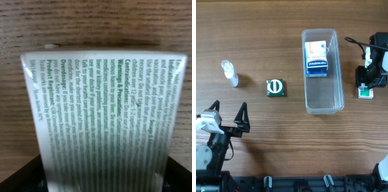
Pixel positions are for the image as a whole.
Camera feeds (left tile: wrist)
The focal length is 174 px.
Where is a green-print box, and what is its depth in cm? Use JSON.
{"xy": [106, 107], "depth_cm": 5.8}
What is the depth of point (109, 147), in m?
0.064
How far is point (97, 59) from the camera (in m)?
0.053
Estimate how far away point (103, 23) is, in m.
0.073
